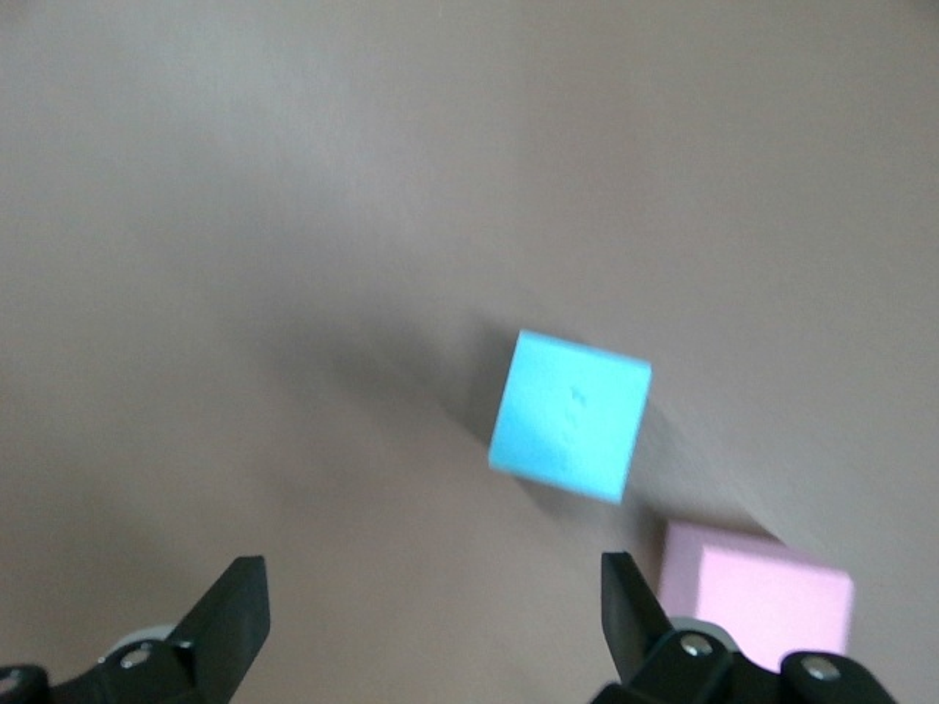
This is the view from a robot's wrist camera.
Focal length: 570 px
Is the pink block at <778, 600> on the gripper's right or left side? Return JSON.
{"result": "right"}
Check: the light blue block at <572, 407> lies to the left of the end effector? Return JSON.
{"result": false}
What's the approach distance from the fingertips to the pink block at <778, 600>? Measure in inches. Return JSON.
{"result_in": 2.3}
